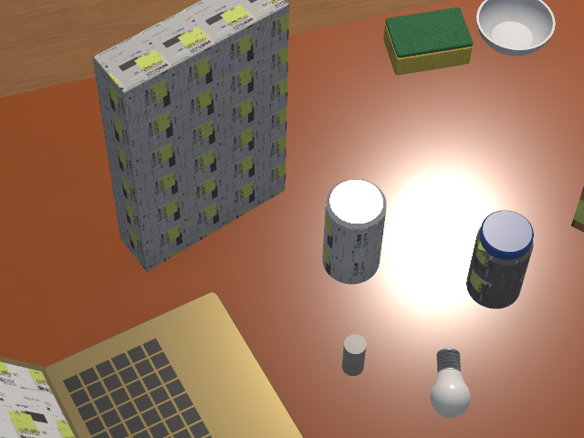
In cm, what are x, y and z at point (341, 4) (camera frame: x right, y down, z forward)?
(9.9, -42.6, 283.4)

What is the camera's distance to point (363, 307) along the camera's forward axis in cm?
161.4

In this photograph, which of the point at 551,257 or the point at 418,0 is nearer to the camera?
the point at 551,257

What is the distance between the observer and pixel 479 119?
5.800 feet

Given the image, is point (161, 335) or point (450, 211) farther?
point (450, 211)

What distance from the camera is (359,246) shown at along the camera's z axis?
1562 mm

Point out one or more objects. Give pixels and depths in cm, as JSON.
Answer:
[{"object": "bowl", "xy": [516, 26], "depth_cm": 184.9}, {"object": "sponge", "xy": [427, 41], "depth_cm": 178.4}]

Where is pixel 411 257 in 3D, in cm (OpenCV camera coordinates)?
(13.9, 4.5, 165.2)

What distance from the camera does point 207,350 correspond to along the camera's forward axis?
1.57 metres

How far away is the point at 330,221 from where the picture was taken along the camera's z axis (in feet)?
5.07

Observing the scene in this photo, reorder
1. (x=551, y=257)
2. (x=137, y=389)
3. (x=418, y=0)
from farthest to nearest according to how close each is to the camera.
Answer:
(x=418, y=0) → (x=551, y=257) → (x=137, y=389)

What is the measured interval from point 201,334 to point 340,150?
0.31 m

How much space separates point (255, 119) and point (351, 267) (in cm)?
20.1

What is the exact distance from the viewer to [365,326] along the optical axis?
160.1cm

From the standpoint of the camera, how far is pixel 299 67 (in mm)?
1809

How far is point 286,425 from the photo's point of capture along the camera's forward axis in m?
1.52

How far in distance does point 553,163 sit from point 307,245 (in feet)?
1.06
